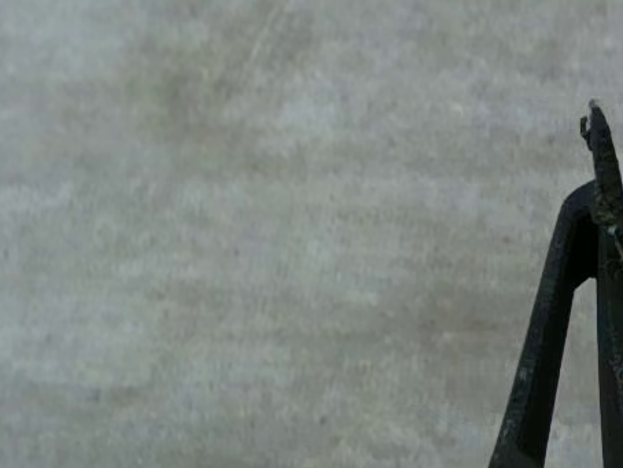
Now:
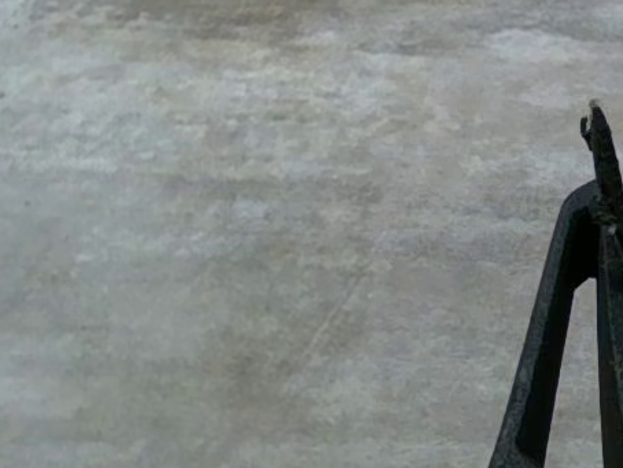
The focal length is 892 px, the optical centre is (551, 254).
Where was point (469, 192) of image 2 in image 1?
out of view
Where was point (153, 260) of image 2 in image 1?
out of view
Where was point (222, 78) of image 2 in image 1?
out of view
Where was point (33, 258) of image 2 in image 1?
out of view
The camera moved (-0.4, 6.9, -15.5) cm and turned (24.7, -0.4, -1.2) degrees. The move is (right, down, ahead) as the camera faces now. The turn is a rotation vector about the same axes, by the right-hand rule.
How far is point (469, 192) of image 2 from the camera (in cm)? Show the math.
Match in image 1: out of view, so can't triangulate
Estimated depth ≈ 108.7 cm
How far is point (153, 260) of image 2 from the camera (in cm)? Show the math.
Match in image 1: out of view, so can't triangulate
Estimated depth ≈ 103.8 cm
